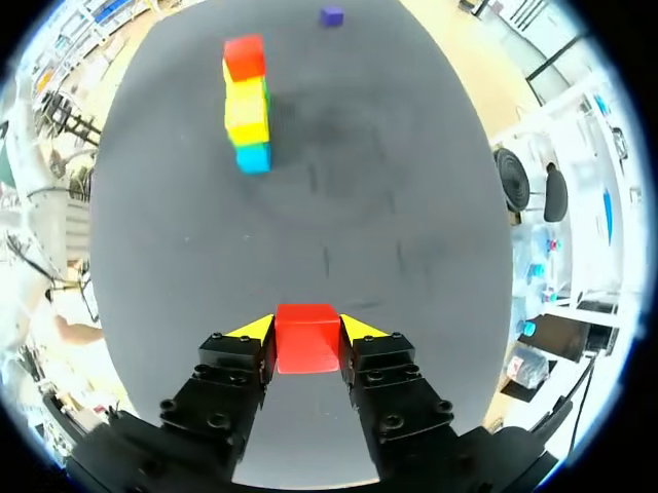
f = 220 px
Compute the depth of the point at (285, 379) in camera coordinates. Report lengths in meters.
Roughly 0.220 meters.
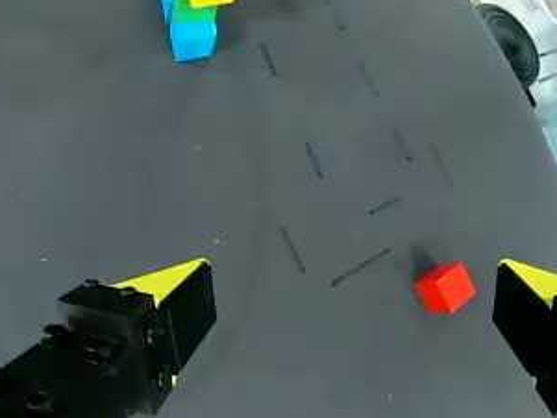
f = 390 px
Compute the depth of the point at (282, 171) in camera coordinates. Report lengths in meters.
Roughly 0.290 meters.
